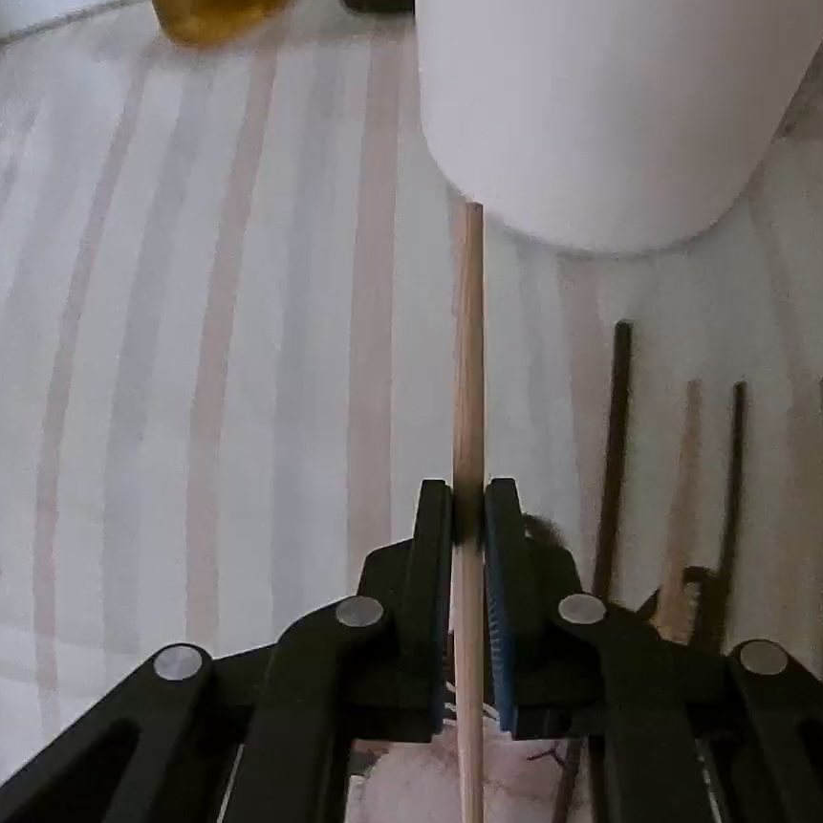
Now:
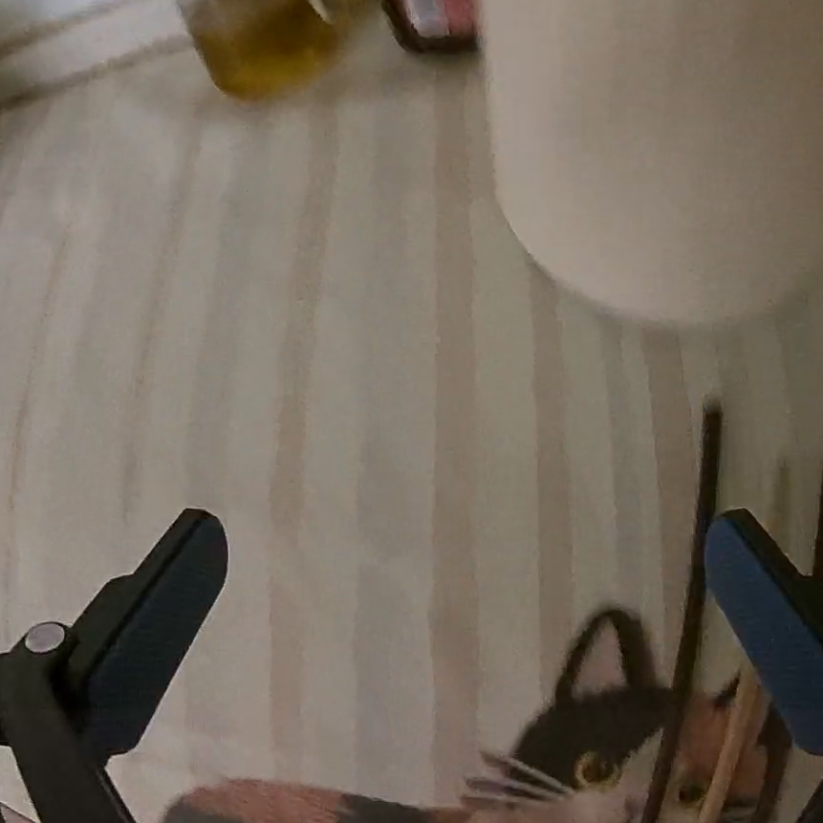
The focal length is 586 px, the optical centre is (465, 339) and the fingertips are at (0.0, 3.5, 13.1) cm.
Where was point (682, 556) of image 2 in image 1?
[595, 464]
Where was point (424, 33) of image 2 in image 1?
out of view
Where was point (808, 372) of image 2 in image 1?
[719, 302]
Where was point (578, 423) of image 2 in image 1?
[494, 337]
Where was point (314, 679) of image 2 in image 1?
[231, 587]
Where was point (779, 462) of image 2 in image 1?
[692, 381]
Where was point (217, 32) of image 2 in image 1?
out of view
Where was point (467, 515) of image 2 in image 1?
[384, 422]
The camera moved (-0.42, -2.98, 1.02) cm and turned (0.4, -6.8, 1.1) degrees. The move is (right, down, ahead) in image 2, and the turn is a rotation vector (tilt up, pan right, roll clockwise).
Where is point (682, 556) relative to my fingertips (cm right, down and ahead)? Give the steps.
Match in image 1: (595, 464)
Lens distortion: too large to triangulate
Depth by eye ≈ 18.6 cm
Right of the camera ≈ 7.6 cm
Down from the camera ≈ 7.6 cm
From the fingertips = (right, down, depth) - fingertips = (7.6, 7.6, 18.6) - (0.0, 3.5, 13.1) = (7.6, 4.1, 5.5) cm
Is that point where the fingertips would close? no
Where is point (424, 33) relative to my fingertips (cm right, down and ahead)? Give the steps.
Match in image 1: out of view, so can't triangulate
Depth by eye ≈ 25.9 cm
Right of the camera ≈ -2.0 cm
Down from the camera ≈ -15.0 cm
From the fingertips = (right, down, depth) - fingertips = (-2.0, -15.0, 25.9) - (0.0, 3.5, 13.1) = (-2.0, -18.5, 12.8) cm
Is that point where the fingertips would close? no
